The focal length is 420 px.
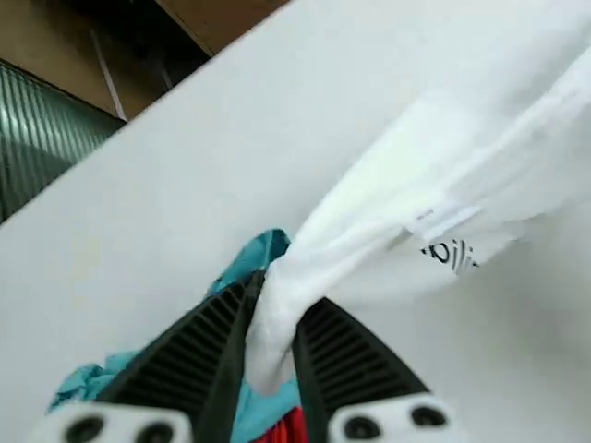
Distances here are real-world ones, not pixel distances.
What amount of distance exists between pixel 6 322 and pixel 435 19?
0.567m

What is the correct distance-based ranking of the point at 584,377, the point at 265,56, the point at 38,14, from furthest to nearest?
the point at 38,14 → the point at 265,56 → the point at 584,377

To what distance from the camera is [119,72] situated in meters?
1.750

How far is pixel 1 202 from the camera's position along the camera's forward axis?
2.961 ft

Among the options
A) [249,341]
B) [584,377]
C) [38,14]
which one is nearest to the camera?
[249,341]

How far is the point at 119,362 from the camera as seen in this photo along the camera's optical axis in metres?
0.397

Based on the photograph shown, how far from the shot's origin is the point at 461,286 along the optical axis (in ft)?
1.028

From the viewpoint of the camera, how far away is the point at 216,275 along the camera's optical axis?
39.6 centimetres

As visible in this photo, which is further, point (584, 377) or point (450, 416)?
point (584, 377)

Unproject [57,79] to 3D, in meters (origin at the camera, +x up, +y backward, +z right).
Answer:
(0.450, -1.339, -0.764)

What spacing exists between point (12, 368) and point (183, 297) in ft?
0.786

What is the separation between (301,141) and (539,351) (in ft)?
0.844

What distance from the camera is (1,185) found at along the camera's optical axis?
0.927 m

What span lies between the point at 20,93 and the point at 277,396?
1209mm

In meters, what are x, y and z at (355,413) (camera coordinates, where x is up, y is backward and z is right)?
(-0.035, -0.075, 0.010)

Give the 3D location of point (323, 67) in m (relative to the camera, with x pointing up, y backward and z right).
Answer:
(0.151, -0.412, 0.027)

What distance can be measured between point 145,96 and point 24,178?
0.955 m

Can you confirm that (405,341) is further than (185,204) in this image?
No

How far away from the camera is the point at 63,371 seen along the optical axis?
1.438 ft

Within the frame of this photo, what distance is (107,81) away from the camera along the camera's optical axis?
1.624 metres

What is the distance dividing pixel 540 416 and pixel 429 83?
0.269 m

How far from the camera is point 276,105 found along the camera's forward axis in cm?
42.2

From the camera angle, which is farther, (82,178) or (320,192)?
(82,178)
